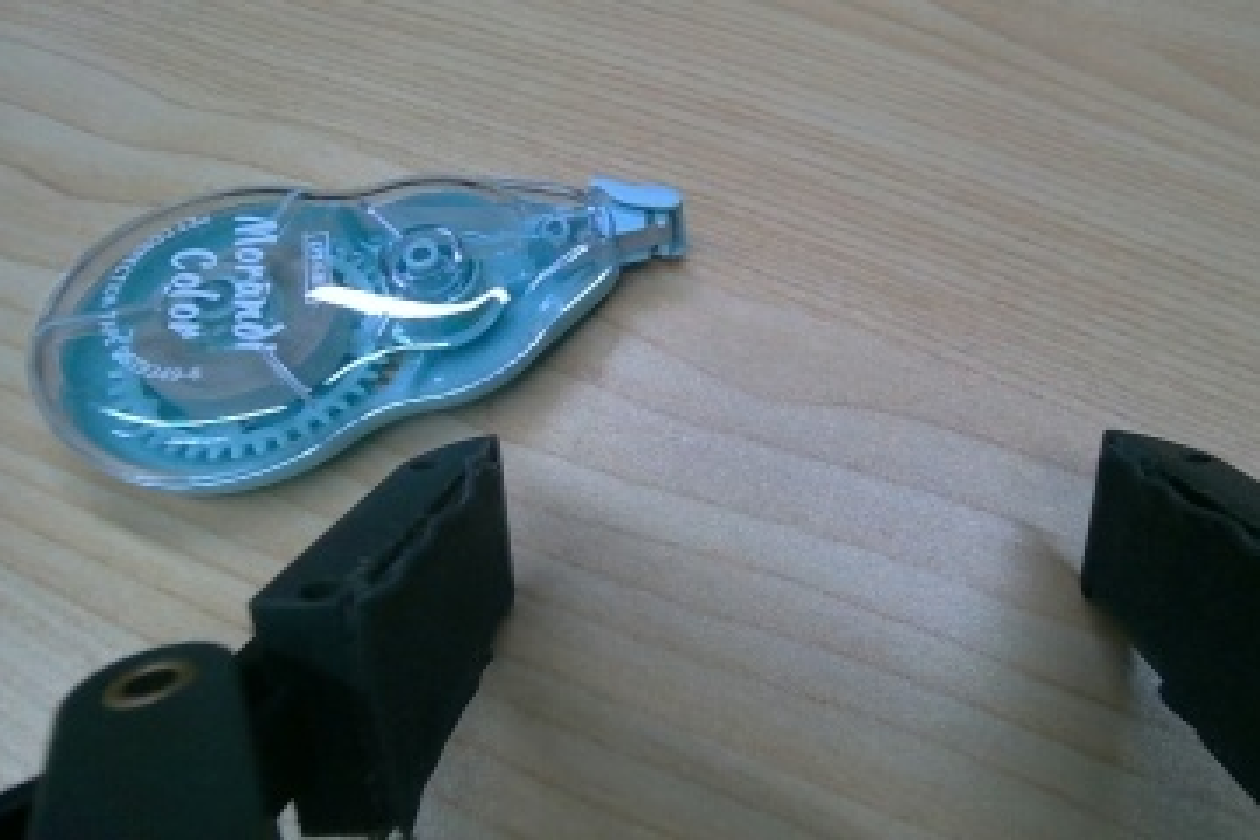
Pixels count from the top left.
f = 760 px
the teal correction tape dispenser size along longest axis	9.5 centimeters
